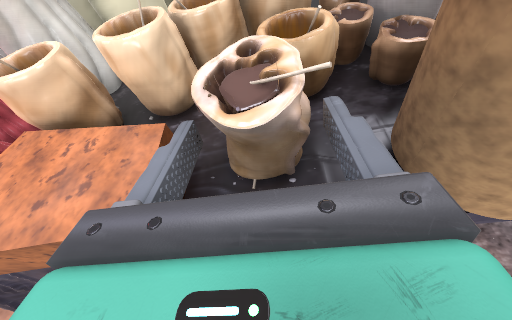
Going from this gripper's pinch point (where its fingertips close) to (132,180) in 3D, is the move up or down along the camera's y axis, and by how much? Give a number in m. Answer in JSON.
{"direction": "down", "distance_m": 0.039}

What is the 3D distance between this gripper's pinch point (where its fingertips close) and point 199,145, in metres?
0.044

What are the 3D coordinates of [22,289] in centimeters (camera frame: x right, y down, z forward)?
(-23.8, 13.2, 22.5)

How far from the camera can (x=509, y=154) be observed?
3.46 inches

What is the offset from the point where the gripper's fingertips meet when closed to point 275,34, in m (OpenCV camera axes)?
(0.016, -0.088, 0.050)

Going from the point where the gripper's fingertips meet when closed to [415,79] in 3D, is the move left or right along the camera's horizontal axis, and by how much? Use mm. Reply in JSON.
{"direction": "right", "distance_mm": 85}

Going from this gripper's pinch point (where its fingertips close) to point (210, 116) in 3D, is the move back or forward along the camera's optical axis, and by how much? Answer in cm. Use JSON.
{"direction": "back", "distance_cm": 4.1}

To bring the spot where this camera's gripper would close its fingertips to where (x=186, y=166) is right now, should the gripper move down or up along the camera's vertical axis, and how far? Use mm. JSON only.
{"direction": "down", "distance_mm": 30}

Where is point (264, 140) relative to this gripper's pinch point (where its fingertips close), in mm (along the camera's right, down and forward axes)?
(3, 15, -26)

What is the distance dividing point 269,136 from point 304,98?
0.144 feet

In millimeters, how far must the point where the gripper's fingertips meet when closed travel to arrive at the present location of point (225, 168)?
56

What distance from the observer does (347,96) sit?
204 mm

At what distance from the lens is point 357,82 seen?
212mm

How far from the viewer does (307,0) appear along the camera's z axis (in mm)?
222

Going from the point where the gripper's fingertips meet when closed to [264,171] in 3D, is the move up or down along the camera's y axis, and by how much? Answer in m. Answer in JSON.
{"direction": "down", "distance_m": 0.034}

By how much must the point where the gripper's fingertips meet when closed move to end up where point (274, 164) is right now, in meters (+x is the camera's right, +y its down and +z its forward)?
(0.011, 0.029, 0.003)

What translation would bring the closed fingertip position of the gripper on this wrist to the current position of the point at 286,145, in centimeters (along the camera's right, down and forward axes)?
(1.7, 1.7, -1.4)

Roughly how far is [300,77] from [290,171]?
71 millimetres

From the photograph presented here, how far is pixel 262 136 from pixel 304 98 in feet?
0.155

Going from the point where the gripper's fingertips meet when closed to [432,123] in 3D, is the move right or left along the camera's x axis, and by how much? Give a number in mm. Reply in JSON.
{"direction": "right", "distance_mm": 86}
